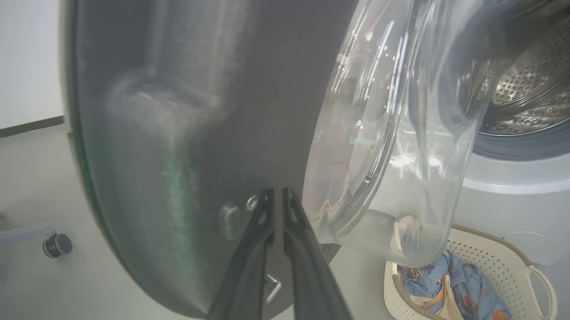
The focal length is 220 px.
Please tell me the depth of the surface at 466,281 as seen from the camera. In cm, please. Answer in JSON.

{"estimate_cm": 44.0}

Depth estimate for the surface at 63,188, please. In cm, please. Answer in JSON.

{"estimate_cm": 81.1}

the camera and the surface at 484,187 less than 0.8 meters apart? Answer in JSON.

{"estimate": true}

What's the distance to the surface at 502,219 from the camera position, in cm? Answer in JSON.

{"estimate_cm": 43.6}

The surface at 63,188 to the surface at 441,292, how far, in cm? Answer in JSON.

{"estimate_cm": 125.2}

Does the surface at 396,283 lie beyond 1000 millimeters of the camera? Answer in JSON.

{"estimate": false}

